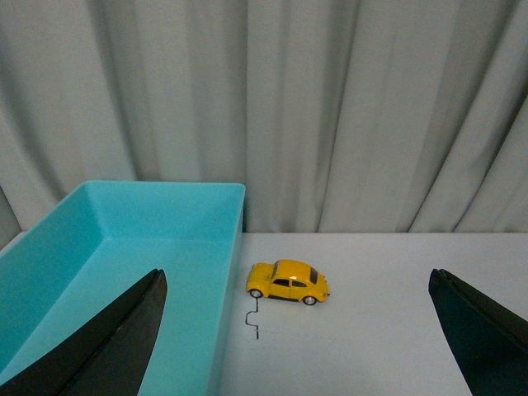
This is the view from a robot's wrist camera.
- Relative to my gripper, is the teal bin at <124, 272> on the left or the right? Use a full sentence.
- In the photo, the teal bin at <124, 272> is found to the left of the gripper.
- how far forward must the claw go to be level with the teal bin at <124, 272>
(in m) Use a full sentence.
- Along the gripper's pointing direction, the teal bin at <124, 272> lies ahead of the fingertips by 0.276 metres.
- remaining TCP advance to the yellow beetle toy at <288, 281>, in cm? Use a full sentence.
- Depth-wise, along the approach, the yellow beetle toy at <288, 281> lies in front of the fingers by 23.2 centimetres.
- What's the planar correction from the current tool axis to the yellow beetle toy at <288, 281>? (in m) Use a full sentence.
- To center the yellow beetle toy at <288, 281> on the tool axis, the gripper moves 0.023 metres right and 0.224 metres down.
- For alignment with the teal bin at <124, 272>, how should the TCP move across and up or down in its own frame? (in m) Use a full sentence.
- To center the teal bin at <124, 272> on the tool axis, the gripper moves 0.205 metres left and 0.249 metres down.
